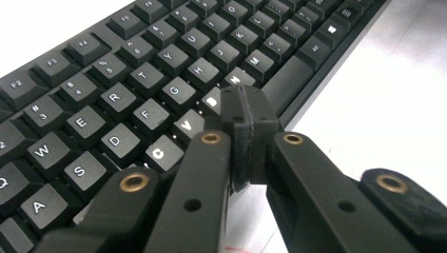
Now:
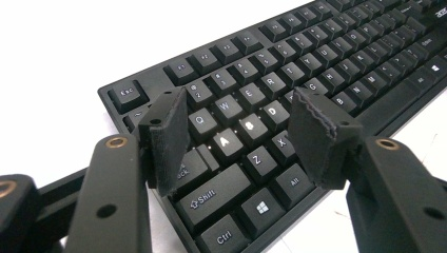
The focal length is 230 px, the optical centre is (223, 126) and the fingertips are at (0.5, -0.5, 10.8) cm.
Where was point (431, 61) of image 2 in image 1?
[327, 22]
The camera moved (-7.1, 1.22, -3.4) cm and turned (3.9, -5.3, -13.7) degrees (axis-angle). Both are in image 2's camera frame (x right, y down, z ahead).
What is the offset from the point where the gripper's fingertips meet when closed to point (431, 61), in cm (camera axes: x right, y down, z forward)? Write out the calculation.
Match in image 1: (327, 22)
Lens distortion: small
Corrected for the turn = (327, 22) rotated by (-3.9, 5.3, 13.7) degrees = (372, 66)
Disparity in x = 372 − 431 = -59 px
Pixels from centre = 372 − 223 = 149 px
Depth = (focal length × move right − pixels from centre × move ahead) ÷ disparity = (230 × (-7.1) − 149 × (-3.4)) ÷ (-59) = (-1633 − (-506.6)) ÷ (-59) = -1126.4 ÷ (-59) = 19.1 cm
Right of the camera ≈ 17.5 cm
Down from the camera ≈ -5.4 cm
Offset = (right, down, depth) − fingertips = (17.5, -5.4, 19.1) − (0.5, -0.5, 10.8) = (17.0, -4.9, 8.3) cm
Between the fingers? no
